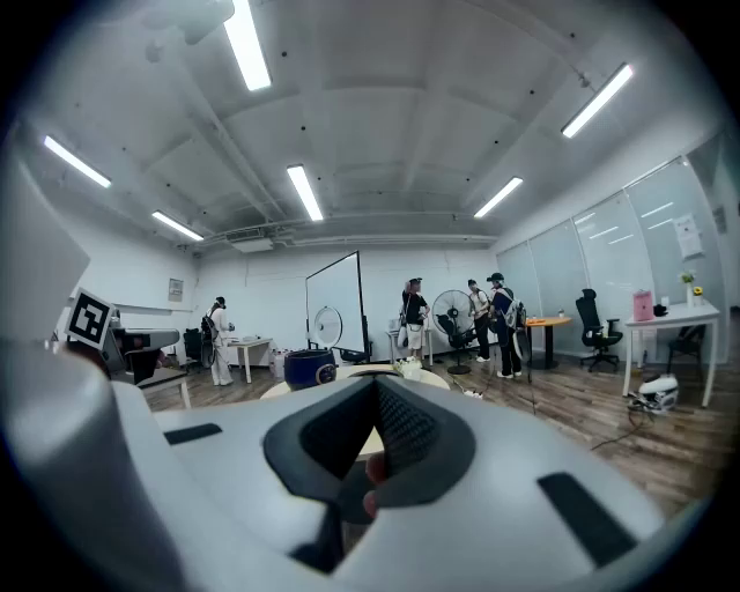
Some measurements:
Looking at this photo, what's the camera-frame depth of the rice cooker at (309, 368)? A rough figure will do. Around 0.8 m
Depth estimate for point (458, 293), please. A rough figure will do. Around 2.9 m
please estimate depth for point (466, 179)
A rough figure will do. Around 3.1 m
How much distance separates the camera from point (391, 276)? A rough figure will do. Around 4.0 m
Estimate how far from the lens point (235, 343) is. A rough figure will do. Around 2.6 m
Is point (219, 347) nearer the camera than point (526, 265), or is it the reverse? Point (219, 347)
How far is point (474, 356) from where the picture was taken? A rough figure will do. Around 3.4 m
